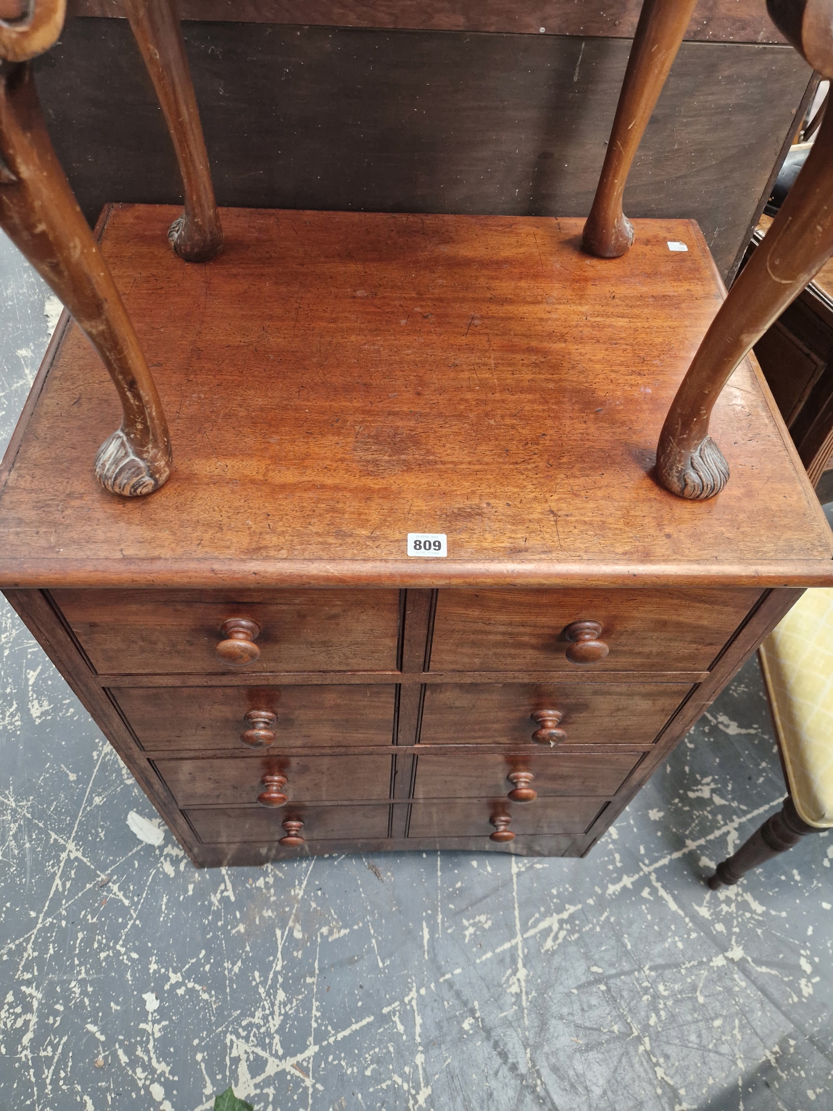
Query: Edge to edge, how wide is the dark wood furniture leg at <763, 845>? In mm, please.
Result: 43
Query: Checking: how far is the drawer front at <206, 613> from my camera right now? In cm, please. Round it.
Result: 80
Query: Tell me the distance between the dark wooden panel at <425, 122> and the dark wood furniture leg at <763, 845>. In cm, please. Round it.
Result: 106
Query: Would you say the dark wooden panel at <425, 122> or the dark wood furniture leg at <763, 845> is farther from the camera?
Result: dark wood furniture leg
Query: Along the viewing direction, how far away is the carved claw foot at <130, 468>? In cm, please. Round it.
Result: 75
